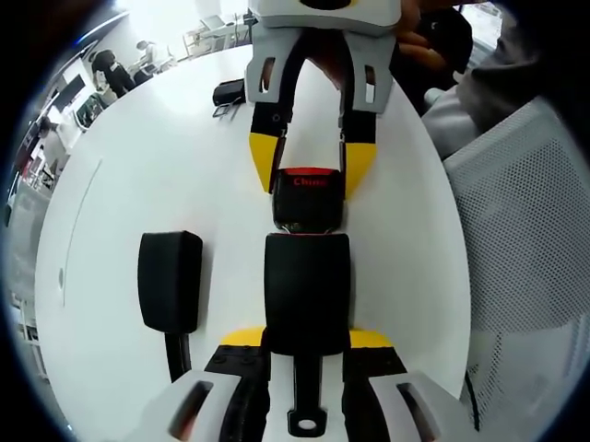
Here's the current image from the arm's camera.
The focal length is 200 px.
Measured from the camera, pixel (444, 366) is 11 centimeters away.
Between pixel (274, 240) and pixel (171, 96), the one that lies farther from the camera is pixel (171, 96).
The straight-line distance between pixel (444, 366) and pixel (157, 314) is 23 centimeters.
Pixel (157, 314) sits 10 centimeters from the camera.
